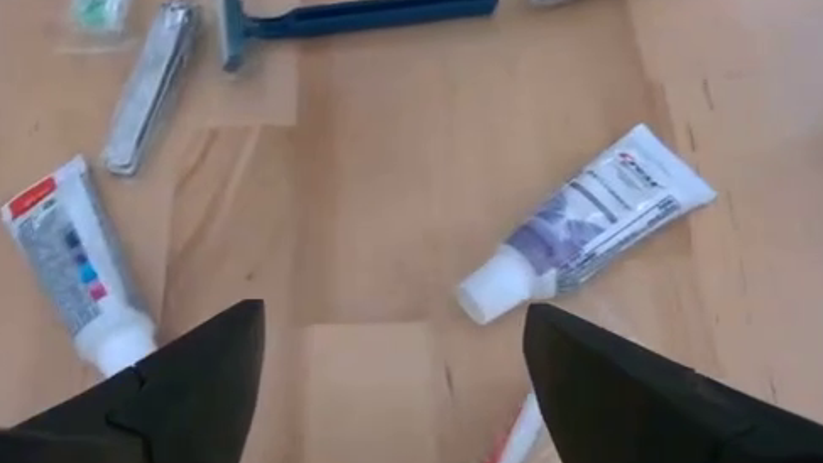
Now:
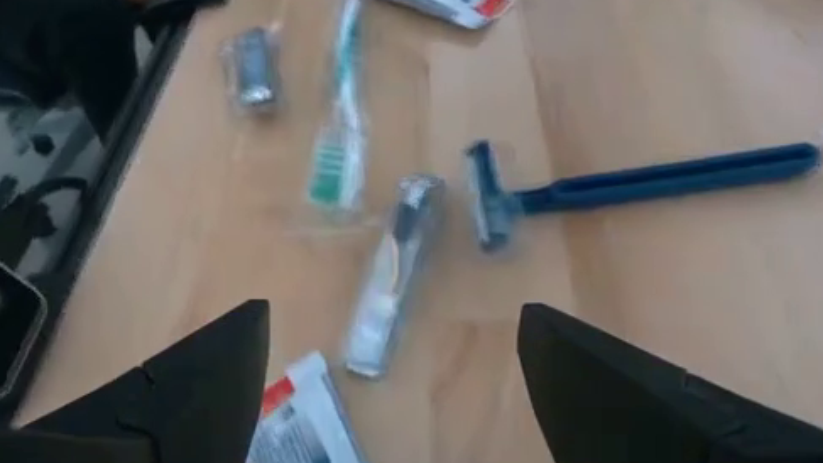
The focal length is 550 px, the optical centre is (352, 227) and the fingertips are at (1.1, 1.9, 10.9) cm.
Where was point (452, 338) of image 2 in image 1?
[197, 142]
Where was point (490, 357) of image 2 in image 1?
[223, 157]
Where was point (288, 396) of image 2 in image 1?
[50, 192]
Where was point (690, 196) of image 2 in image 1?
[402, 29]
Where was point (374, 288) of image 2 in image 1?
[131, 101]
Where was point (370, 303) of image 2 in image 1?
[128, 114]
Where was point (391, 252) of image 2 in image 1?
[145, 71]
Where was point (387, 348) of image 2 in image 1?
[139, 152]
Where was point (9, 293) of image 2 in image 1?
out of view
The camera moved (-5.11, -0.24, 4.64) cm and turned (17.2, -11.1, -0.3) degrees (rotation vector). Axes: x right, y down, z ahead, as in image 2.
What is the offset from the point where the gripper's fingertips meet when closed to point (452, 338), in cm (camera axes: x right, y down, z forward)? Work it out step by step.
Match in image 1: (197, 142)
Lens distortion: small
Corrected for the turn = (197, 142) rotated by (-17.2, 11.1, 0.3) degrees = (308, 308)
Disparity in x = 308 - 452 = -144 px
Pixels from centre = 308 - 352 = -44 px
Depth = (focal length × move right - pixels from centre × move ahead) / disparity = (550 × (-5.11) - (-44) × 4.64) / (-144) = (-2810.5 - (-204.16)) / (-144) = -2606.34 / (-144) = 18.1 cm
Right of the camera = (x - centre x) × depth / focal length = (452 - 352) × 18.1 / 550 = 3.3 cm
Down from the camera = (y - centre y) × depth / focal length = (338 - 227) × 18.1 / 550 = 3.7 cm
From the fingertips = (right, down, depth) - fingertips = (3.3, 3.7, 18.1) - (1.1, 1.9, 10.9) = (2.2, 1.8, 7.2) cm
Would the fingertips close on that exact spot? no
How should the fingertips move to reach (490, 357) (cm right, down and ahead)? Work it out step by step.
Match in image 1: (223, 157)
Lens distortion: small
Corrected for the turn = (223, 157) rotated by (-17.2, 11.1, 0.3) degrees = (332, 323)
Disparity in x = 332 - 490 = -158 px
Pixels from centre = 332 - 352 = -20 px
Depth = (focal length × move right - pixels from centre × move ahead) / disparity = (550 × (-5.11) - (-20) × 4.64) / (-158) = (-2810.5 - (-92.8)) / (-158) = -2717.7 / (-158) = 17.2 cm
Right of the camera = (x - centre x) × depth / focal length = (490 - 352) × 17.2 / 550 = 4.3 cm
Down from the camera = (y - centre y) × depth / focal length = (357 - 227) × 17.2 / 550 = 4.1 cm
From the fingertips = (right, down, depth) - fingertips = (4.3, 4.1, 17.2) - (1.1, 1.9, 10.9) = (3.2, 2.2, 6.3) cm
Would the fingertips close on that exact spot? no
